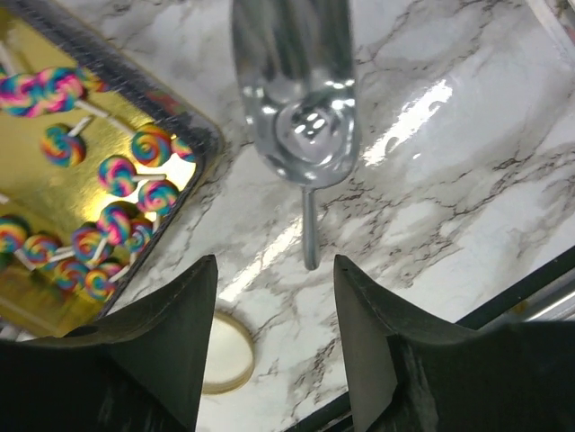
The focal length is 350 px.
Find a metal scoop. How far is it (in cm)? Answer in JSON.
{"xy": [301, 100], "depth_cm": 19.1}
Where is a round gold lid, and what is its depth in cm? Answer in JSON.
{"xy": [225, 352], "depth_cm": 29.0}
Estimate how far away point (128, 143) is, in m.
0.222
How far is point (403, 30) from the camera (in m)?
0.194
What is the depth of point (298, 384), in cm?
30.0
